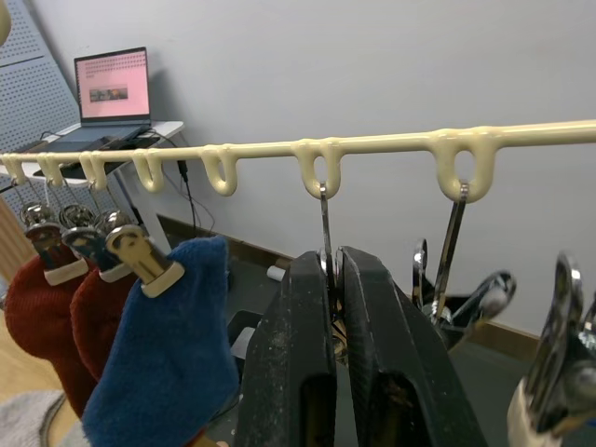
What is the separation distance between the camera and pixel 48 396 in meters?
0.37

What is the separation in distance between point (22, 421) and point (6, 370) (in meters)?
0.11

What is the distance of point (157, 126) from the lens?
114.7cm

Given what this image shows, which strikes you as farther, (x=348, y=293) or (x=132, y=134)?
(x=132, y=134)

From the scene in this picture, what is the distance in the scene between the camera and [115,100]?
4.028 feet

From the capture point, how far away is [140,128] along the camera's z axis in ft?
3.74

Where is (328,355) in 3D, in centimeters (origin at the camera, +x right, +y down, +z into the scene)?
(0.5, 2.2, 6.2)

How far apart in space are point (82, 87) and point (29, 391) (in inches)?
47.03

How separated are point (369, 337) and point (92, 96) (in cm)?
148.7

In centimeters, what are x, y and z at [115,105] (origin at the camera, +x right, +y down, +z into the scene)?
(-62.6, -39.9, 123.2)

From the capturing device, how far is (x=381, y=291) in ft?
0.25

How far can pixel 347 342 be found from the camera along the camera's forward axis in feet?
0.25

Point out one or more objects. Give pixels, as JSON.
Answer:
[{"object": "metal clip", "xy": [325, 219]}]

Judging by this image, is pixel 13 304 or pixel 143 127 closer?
pixel 13 304

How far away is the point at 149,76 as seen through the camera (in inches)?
48.56

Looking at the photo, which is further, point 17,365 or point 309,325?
point 17,365

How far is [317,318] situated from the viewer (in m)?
0.07
